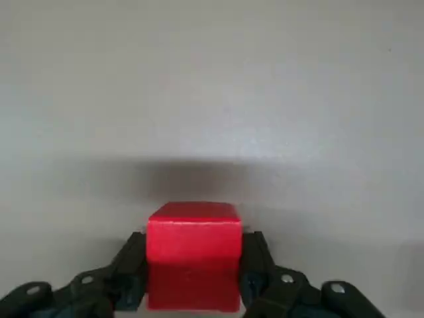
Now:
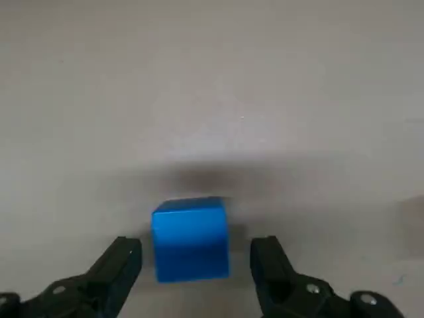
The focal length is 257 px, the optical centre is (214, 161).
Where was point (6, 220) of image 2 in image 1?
[291, 227]
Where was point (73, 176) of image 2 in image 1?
[377, 192]
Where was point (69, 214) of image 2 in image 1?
[364, 235]
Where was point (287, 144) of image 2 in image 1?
out of view
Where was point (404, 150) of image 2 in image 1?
out of view
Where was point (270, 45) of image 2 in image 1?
out of view
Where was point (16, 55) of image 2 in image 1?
[341, 40]
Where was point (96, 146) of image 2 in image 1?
[411, 162]
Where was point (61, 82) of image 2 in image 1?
[385, 80]
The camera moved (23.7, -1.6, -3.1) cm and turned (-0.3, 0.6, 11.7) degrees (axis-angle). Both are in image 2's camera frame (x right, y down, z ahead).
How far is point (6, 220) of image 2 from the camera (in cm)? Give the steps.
Match in image 1: (291, 227)
Lens distortion: small
With the camera's turn undone = (291, 227) rotated by (0.3, -0.6, -11.7) degrees = (300, 209)
Shift in x = 300 - 6 = 294 px
Pixels from centre = 300 - 214 = 86 px
Depth = (focal length · move right - pixels from centre · move ahead) / shift = (257 · 23.7 - 86 · (-3.1)) / 294 = (6090.9 - (-266.6)) / 294 = 6357.5 / 294 = 21.6 cm
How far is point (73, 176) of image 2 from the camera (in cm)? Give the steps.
Match in image 1: (377, 192)
Lens distortion: small
With the camera's turn undone = (377, 192) rotated by (0.3, -0.6, -11.7) degrees = (376, 157)
Shift in x = 376 - 73 = 303 px
Pixels from centre = 376 - 214 = 162 px
Depth = (focal length · move right - pixels from centre · move ahead) / shift = (257 · 23.7 - 162 · (-3.1)) / 303 = (6090.9 - (-502.2)) / 303 = 6593.1 / 303 = 21.8 cm
